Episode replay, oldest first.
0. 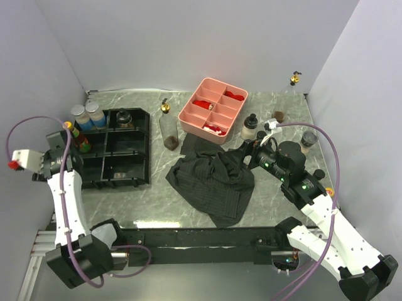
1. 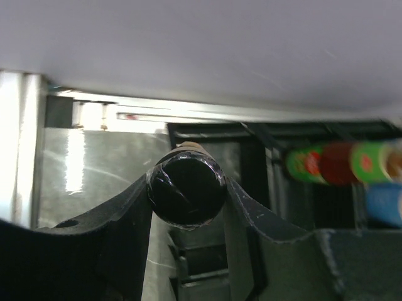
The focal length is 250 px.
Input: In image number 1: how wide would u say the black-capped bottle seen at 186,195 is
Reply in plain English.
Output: Best guess: 42 millimetres.
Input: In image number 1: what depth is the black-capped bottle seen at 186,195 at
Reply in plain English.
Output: 127 millimetres, roughly.
